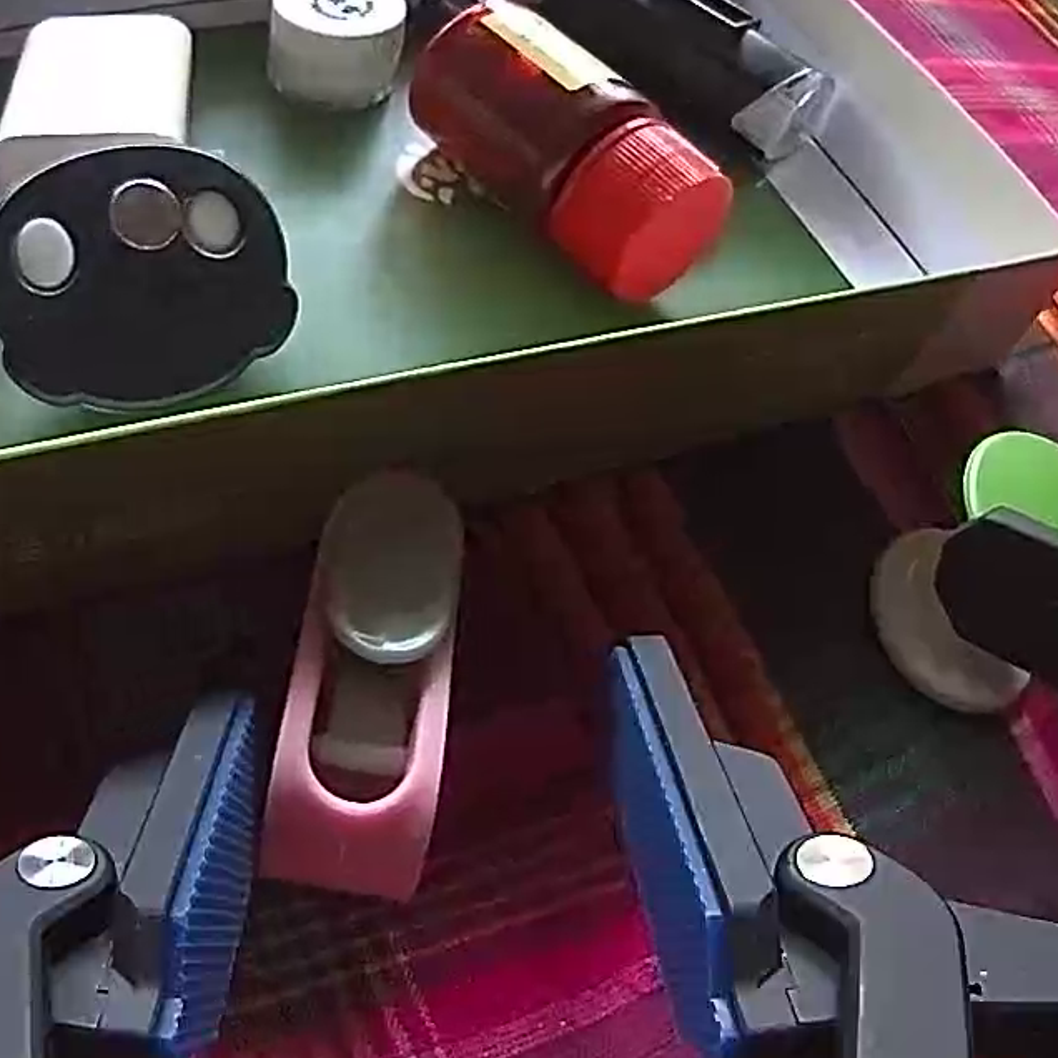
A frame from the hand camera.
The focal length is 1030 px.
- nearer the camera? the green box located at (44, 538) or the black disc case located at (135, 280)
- the green box
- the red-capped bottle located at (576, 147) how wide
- 2.9 centimetres
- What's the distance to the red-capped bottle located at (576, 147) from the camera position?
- 16.3 centimetres
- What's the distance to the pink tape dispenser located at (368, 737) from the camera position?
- 10.7 centimetres
